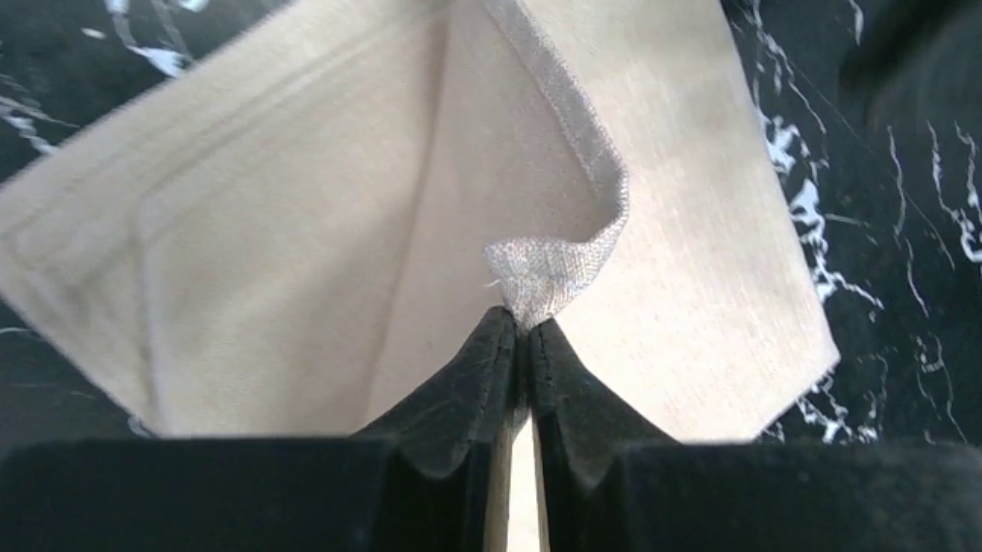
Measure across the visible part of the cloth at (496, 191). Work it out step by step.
Real span ≈ 26.7 cm
Edge pixels: (44, 334), (754, 111)
Apparent span = √((754 - 44)² + (334 - 111)²) = 744 px
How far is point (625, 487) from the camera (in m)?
0.04
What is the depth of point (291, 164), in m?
0.21
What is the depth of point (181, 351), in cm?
21.3
